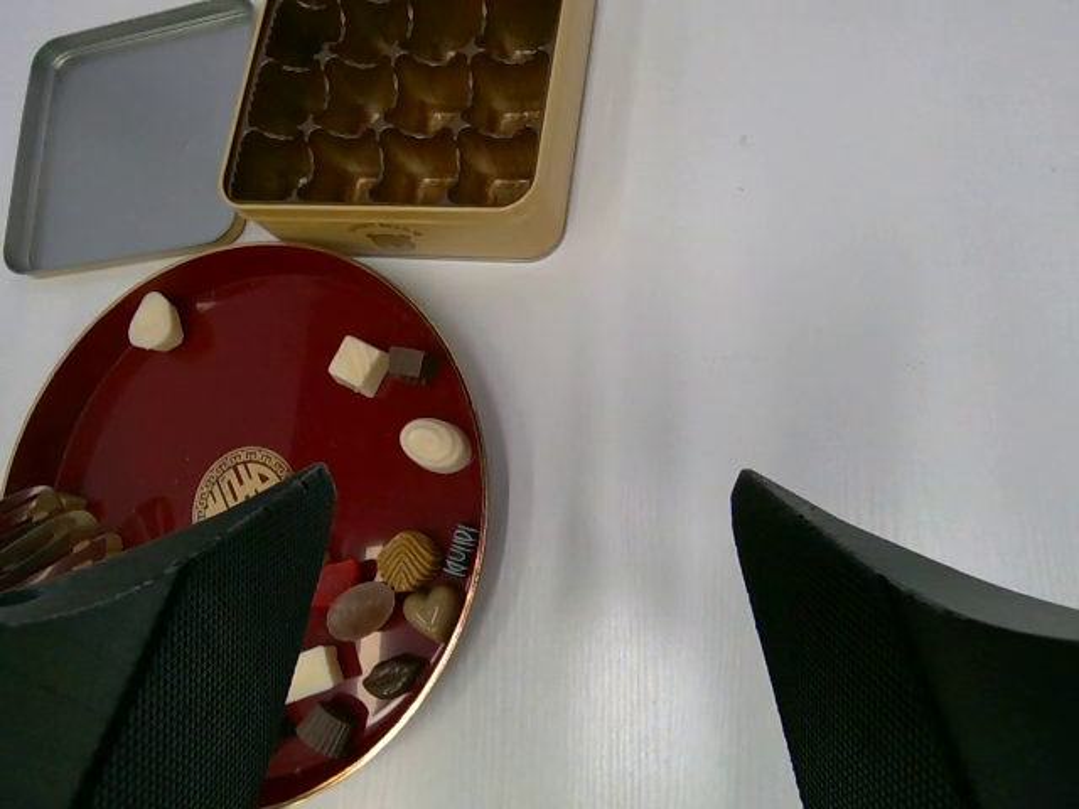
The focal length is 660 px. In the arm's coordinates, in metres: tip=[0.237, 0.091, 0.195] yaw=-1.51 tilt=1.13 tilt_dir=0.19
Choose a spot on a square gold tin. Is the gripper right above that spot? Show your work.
Square gold tin: at (402, 127)
Going straight down, the gripper lands at: (633, 528)
Offset right in the picture ~ -0.119 m
Offset up in the picture ~ 0.221 m
Picture right, in the arm's axes = (cos(yaw), sin(yaw)) = (cos(-1.51), sin(-1.51)) = (0.061, -0.998)
Picture up, in the arm's axes = (-sin(yaw), cos(yaw)) = (0.998, 0.061)
Move = offset right * picture right + offset up * picture up = -0.119 * (0.061, -0.998) + 0.221 * (0.998, 0.061) = (0.213, 0.132) m
New position = tip + move = (0.237, 0.091) + (0.213, 0.132) = (0.450, 0.223) m
Length of the move = sqrt(0.213**2 + 0.132**2) = 0.251 m
Lined up (within 0.02 m)? 0.251 >= 0.02, so no
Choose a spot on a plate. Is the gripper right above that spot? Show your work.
Plate: at (159, 437)
Going straight down, the gripper lands at: (633, 528)
Offset right in the picture ~ -0.282 m
Offset up in the picture ~ 0.055 m
Picture right, in the arm's axes = (cos(yaw), sin(yaw)) = (cos(-1.51), sin(-1.51)) = (0.061, -0.998)
Picture up, in the arm's axes = (-sin(yaw), cos(yaw)) = (0.998, 0.061)
Move = offset right * picture right + offset up * picture up = -0.282 * (0.061, -0.998) + 0.055 * (0.998, 0.061) = (0.038, 0.285) m
New position = tip + move = (0.237, 0.091) + (0.038, 0.285) = (0.275, 0.376) m
Length of the move = sqrt(0.038**2 + 0.285**2) = 0.288 m
Lined up (within 0.02 m)? 0.288 >= 0.02, so no
